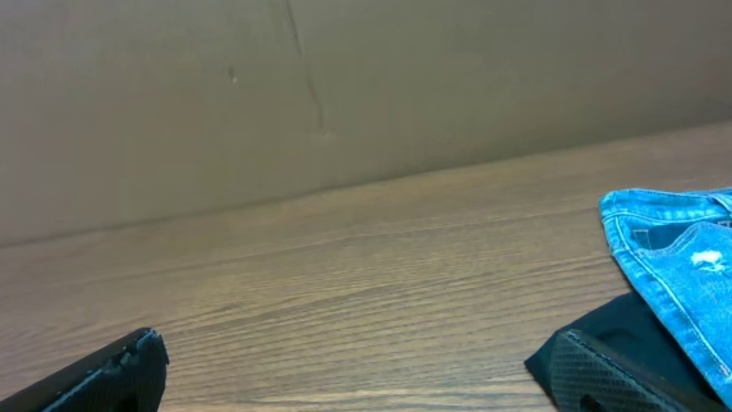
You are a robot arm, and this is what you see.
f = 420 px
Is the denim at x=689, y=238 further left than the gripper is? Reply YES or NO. NO
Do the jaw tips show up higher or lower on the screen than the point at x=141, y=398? higher
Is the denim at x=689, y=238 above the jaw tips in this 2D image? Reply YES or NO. YES
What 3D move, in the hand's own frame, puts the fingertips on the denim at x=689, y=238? right by 26.4 cm; down by 9.3 cm; forward by 21.7 cm
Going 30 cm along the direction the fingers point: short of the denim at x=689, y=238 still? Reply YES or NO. NO
